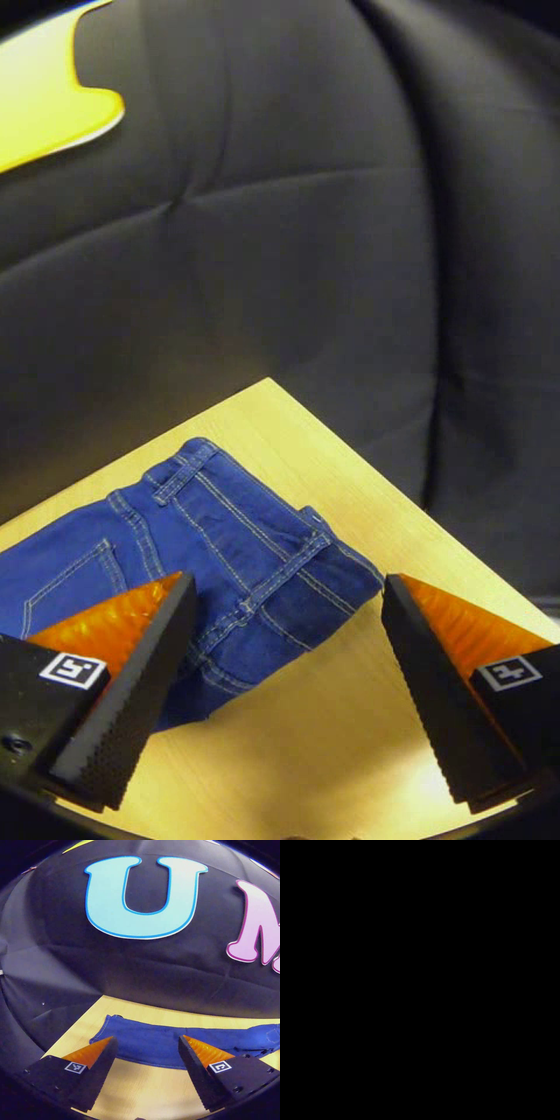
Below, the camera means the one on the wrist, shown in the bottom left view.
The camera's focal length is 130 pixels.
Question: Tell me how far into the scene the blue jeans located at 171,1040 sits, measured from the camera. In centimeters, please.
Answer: Roughly 36.6 cm from the viewpoint.

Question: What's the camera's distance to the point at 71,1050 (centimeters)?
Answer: Around 30.0 cm.

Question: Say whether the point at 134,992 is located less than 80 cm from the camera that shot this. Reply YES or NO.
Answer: YES

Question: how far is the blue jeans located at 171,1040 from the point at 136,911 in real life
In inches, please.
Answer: About 17.9 in.

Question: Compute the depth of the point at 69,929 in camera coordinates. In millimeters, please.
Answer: It's about 359 mm away.

